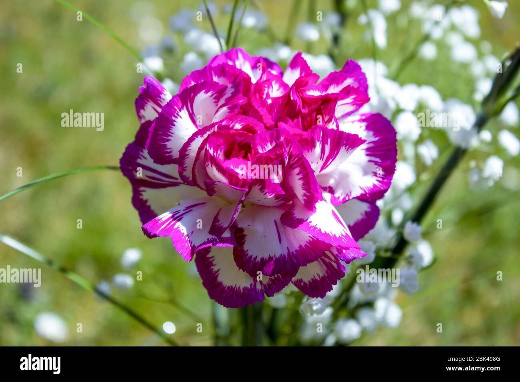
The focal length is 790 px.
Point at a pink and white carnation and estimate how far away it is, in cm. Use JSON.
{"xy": [261, 173], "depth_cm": 19.2}
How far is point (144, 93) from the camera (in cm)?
19.9
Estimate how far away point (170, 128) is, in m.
0.195
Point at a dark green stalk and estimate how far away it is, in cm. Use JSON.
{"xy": [252, 325], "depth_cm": 23.9}
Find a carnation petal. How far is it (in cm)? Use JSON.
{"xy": [271, 243], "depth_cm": 19.4}
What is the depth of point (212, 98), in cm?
19.6
